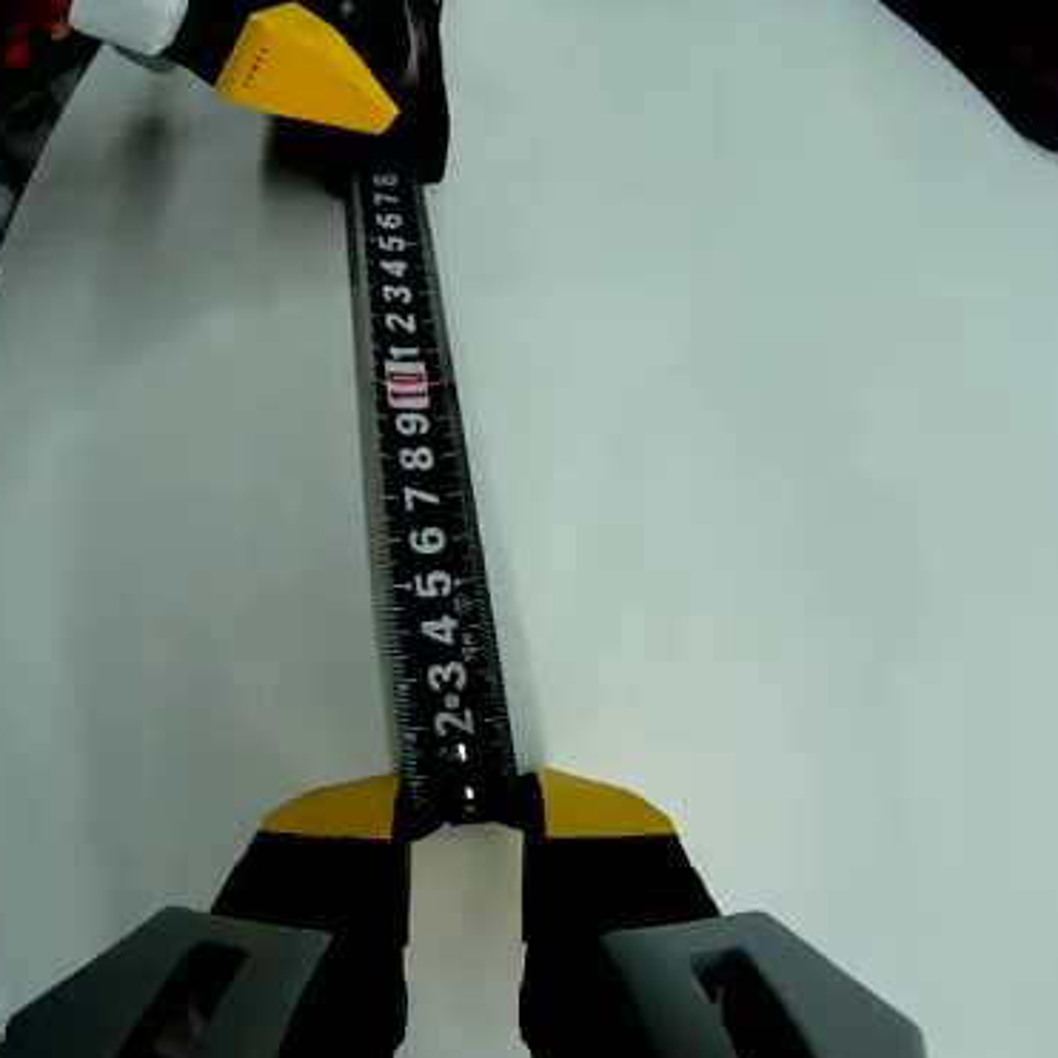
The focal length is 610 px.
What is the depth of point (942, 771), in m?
0.114
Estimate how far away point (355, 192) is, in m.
0.169
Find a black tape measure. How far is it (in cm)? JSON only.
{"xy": [440, 640], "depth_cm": 11.8}
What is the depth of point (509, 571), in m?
0.141
